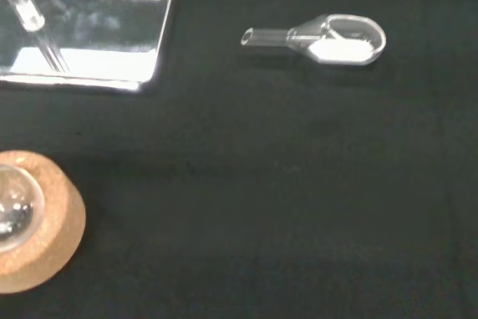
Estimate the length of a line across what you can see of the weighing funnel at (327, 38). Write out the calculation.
True size ~ 10.8 cm
Edge pixels: (244, 33), (385, 42)
Size in pixels = sqrt((385 - 244)**2 + (42 - 33)**2) = 141 px
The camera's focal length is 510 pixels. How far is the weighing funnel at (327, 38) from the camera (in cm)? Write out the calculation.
Depth = focal length * true size / size in pixels = 510 * 10.8 / 141 = 39.1 cm
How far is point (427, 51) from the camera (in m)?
0.393
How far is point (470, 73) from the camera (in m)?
0.382
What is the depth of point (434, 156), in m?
0.345
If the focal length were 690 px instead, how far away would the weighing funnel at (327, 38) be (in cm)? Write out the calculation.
Depth = focal length * true size / size in pixels = 690 * 10.8 / 141 = 52.9 cm
